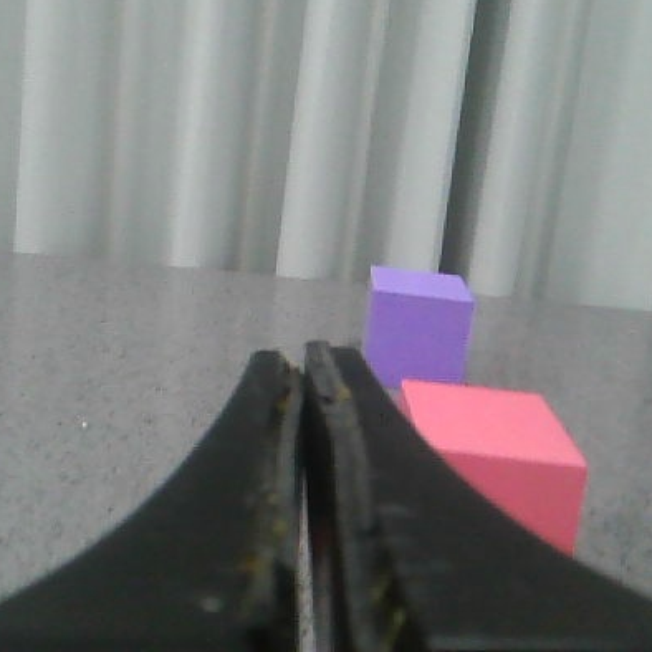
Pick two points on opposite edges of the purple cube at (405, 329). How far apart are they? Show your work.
Actual size ≈ 6.1 cm
Edges: (367, 325), (469, 336)
Apparent size = √((469 - 367)² + (336 - 325)²) = 103 px
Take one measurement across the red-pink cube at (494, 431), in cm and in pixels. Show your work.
Actual size ≈ 7.5 cm
Edges: (432, 382), (582, 500)
Apparent size = √((582 - 432)² + (500 - 382)²) = 191 px
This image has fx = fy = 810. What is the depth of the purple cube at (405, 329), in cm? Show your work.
Depth = focal length × actual size / apparent size = 810 × 6.1 / 103 = 48.0 cm
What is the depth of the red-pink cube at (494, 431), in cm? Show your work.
Depth = focal length × actual size / apparent size = 810 × 7.5 / 191 = 31.8 cm
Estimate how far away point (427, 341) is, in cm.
49.0
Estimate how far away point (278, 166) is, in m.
0.735
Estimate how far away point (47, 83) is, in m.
0.691
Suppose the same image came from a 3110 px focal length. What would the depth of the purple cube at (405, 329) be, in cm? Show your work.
Depth = focal length × actual size / apparent size = 3110 × 6.1 / 103 = 184.2 cm
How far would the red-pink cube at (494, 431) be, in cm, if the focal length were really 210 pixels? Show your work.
Depth = focal length × actual size / apparent size = 210 × 7.5 / 191 = 8.2 cm
